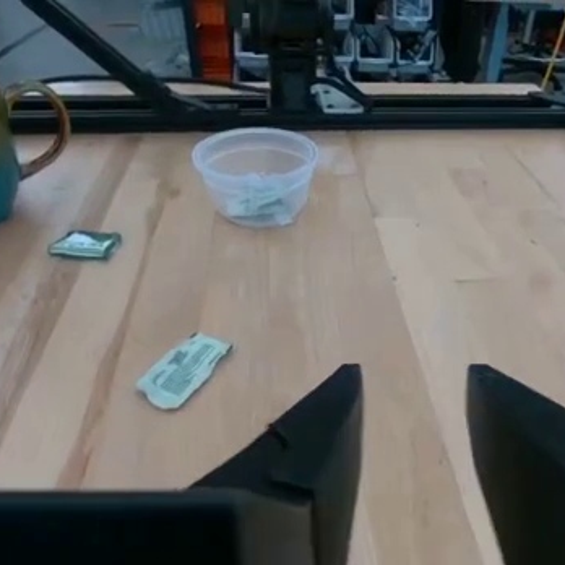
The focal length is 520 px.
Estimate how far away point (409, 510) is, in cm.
25.4
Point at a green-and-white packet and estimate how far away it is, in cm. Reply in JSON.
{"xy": [184, 367], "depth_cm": 31.6}
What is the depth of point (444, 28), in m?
2.202
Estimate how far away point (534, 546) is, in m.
0.073
